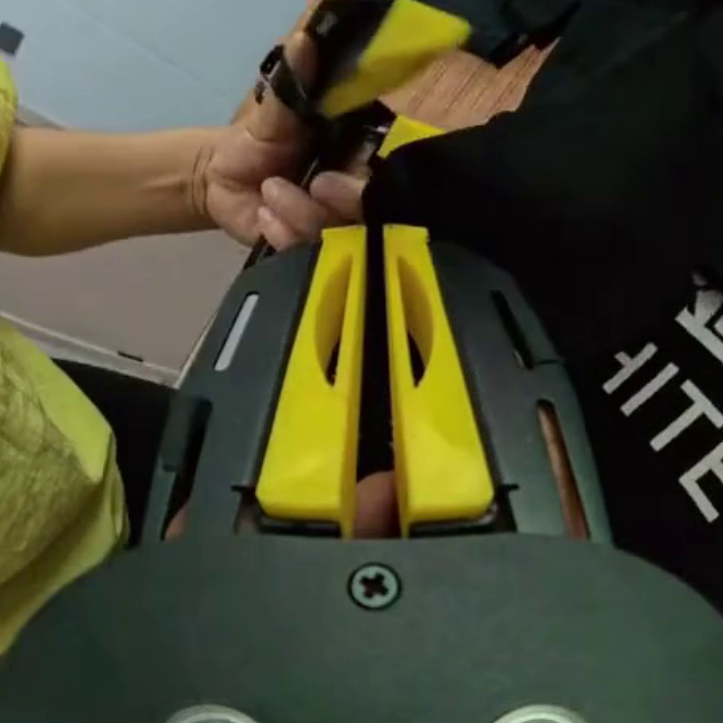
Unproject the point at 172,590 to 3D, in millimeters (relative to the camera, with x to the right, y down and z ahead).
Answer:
(-25, 31, 53)

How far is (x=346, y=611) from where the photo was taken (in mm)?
52

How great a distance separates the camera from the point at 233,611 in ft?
0.170

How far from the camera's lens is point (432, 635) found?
0.049m

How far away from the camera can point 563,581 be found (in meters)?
0.051

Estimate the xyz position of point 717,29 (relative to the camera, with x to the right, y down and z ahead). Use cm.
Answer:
(25.8, -21.7, 18.6)

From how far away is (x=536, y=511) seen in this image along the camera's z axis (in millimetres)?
64

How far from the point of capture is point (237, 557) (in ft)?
0.184

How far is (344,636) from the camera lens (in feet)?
0.163

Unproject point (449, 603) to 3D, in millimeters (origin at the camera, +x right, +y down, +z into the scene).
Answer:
(10, 30, 51)

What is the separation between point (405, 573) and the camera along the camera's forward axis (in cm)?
5.4

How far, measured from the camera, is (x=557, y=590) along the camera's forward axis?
5.1 cm
